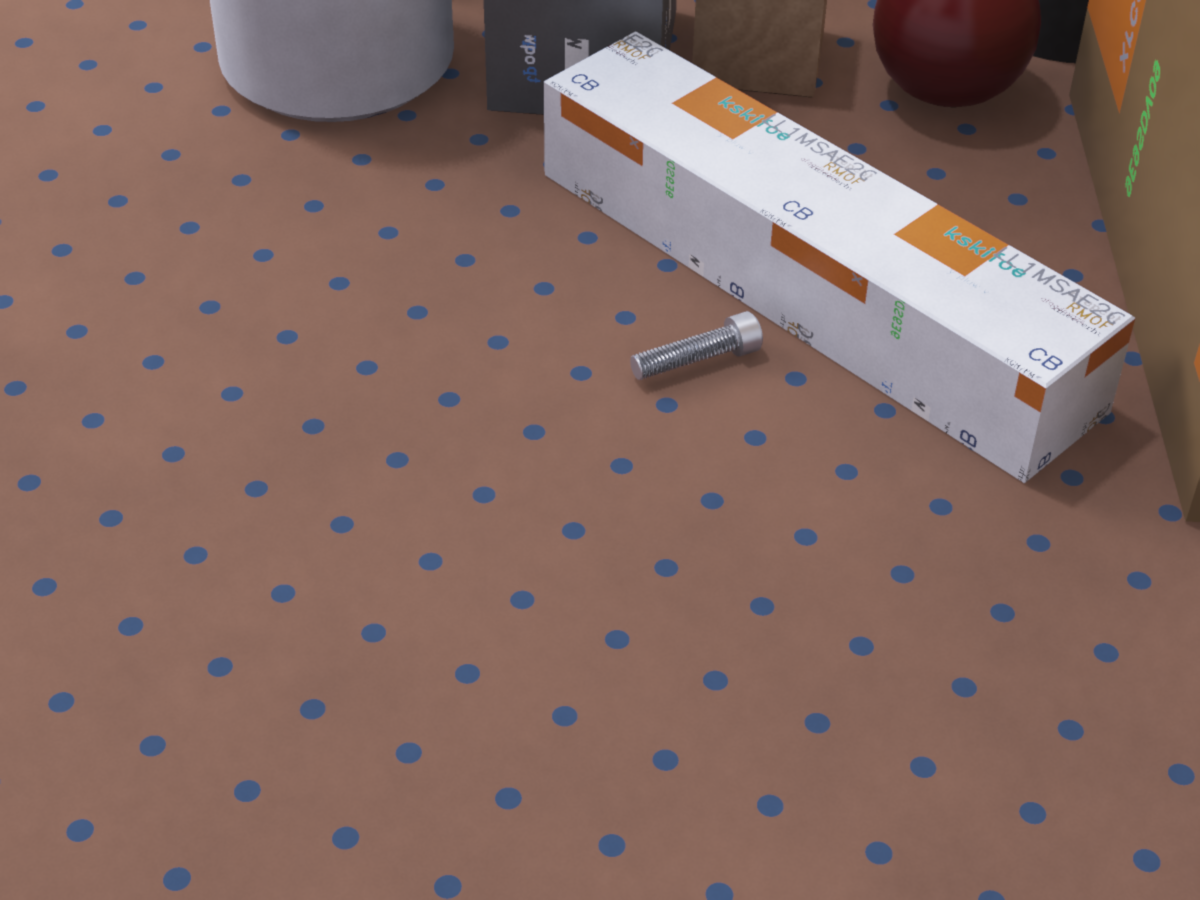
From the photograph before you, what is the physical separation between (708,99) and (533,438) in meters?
0.132

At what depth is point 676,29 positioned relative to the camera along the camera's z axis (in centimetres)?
73.9

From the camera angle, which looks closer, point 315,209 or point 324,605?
point 324,605

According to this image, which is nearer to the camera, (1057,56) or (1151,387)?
(1151,387)

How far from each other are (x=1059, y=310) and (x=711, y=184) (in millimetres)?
112

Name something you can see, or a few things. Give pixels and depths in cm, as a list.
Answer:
- box (838, 253): 58.8 cm

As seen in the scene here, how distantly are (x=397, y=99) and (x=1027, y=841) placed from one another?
342mm

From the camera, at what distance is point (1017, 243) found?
654mm

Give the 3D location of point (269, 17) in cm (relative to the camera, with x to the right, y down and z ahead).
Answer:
(-10.9, -14.2, 66.3)

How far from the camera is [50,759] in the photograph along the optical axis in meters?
0.505

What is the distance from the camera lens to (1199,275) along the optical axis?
555mm

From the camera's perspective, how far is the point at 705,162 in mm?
618

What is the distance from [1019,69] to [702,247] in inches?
5.41

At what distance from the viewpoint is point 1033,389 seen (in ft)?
1.815

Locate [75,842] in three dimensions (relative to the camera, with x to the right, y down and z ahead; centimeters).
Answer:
(-12.7, 9.5, 48.7)

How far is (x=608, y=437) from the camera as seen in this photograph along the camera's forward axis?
1.930 feet

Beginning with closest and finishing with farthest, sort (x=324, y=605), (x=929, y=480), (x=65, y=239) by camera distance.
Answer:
(x=324, y=605)
(x=929, y=480)
(x=65, y=239)

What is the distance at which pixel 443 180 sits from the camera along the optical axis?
2.210 ft
